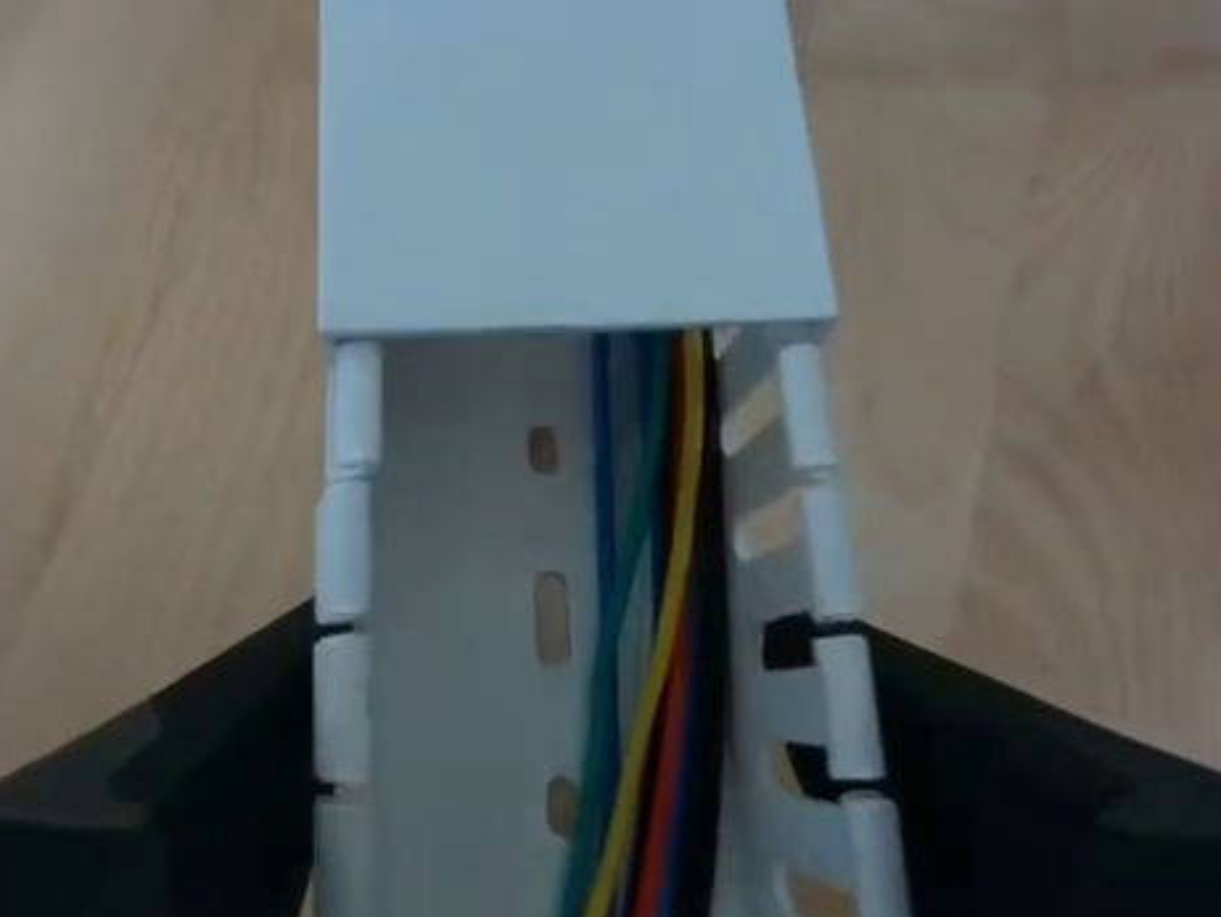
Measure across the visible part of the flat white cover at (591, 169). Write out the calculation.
Physical size ≈ 5.1 cm
Endpoints: (318, 169), (815, 169)
Apparent size = 815 − 318 = 497 px
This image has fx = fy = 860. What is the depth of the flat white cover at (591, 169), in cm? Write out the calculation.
Distance = focal length × physical size / apparent size = 860 × 5.1 / 497 = 8.8 cm
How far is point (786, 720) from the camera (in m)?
0.093
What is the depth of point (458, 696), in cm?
11.7
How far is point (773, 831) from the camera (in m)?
0.098
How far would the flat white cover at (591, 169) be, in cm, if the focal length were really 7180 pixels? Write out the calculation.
Distance = focal length × physical size / apparent size = 7180 × 5.1 / 497 = 73.7 cm
